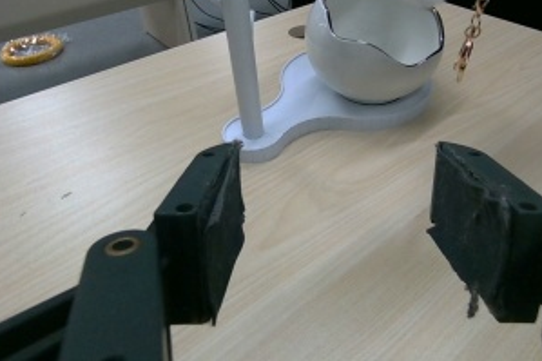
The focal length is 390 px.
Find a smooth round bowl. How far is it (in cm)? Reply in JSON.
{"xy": [368, 53], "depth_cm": 33.5}
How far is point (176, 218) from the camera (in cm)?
7.1
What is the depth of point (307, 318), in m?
0.240
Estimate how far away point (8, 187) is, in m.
0.333
